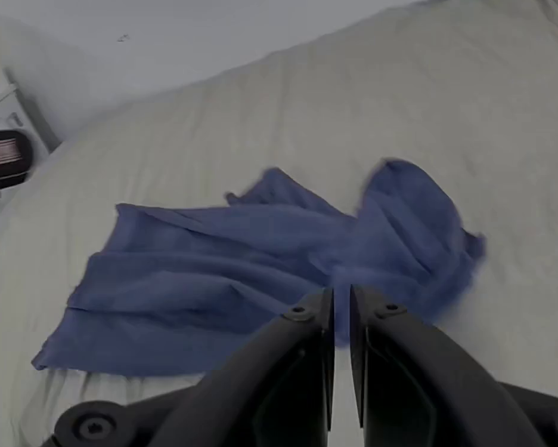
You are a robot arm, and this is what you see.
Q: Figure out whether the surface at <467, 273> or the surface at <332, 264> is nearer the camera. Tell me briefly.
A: The surface at <467, 273> is nearer.
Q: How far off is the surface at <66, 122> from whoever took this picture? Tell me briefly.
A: 139.9 centimetres, roughly.
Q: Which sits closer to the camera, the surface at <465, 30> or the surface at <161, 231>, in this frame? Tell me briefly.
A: Pretty sure it's the surface at <161, 231>.
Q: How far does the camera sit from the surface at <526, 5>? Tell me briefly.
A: 57.8 centimetres.
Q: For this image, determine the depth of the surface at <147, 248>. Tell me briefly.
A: It's about 49.3 centimetres away.
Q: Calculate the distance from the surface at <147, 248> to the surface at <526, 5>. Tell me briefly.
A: About 101.7 centimetres.
